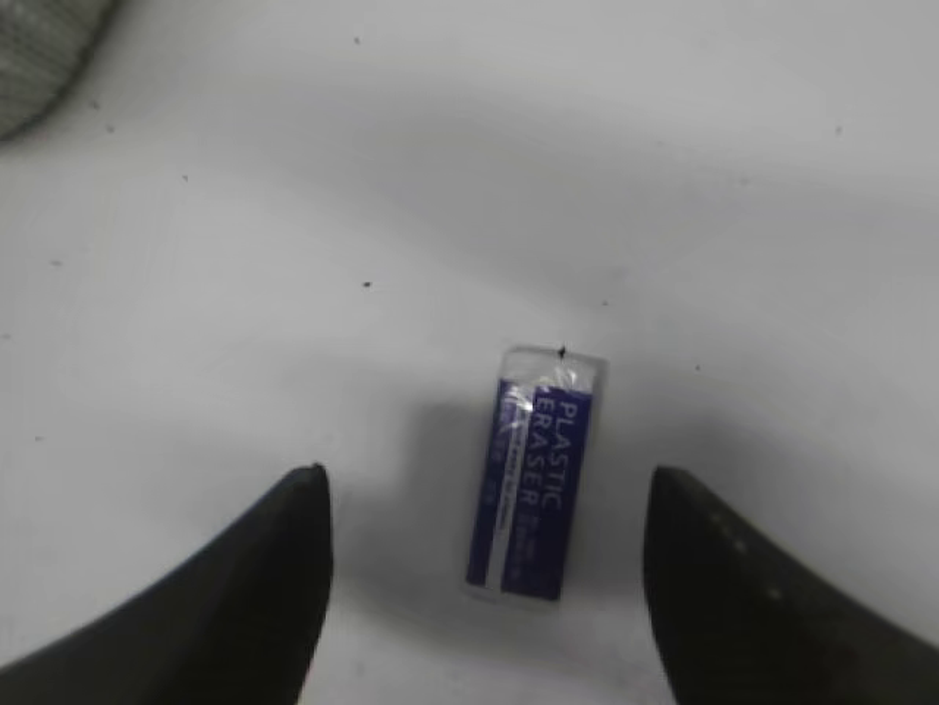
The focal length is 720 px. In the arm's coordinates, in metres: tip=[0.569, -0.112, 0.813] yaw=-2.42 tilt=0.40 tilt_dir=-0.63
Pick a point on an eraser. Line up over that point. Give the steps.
Eraser: at (546, 385)
Where the gripper would land: (497, 498)
Gap right in the picture ~ 0.011 m
Gap up in the picture ~ 0.024 m
Picture right, in the arm's axes = (cos(yaw), sin(yaw)) = (cos(-2.42), sin(-2.42)) = (-0.751, -0.661)
Picture up, in the arm's axes = (-sin(yaw), cos(yaw)) = (0.661, -0.751)
Move = gap right * picture right + gap up * picture up = 0.011 * (-0.751, -0.661) + 0.024 * (0.661, -0.751) = (0.008, -0.025) m
New position = tip + move = (0.569, -0.112) + (0.008, -0.025) = (0.577, -0.137) m
Distance to move = sqrt(0.008**2 + (-0.025)**2) = 0.026 m
Lined up before the move (within 0.02 m)? 0.026 >= 0.02, so no
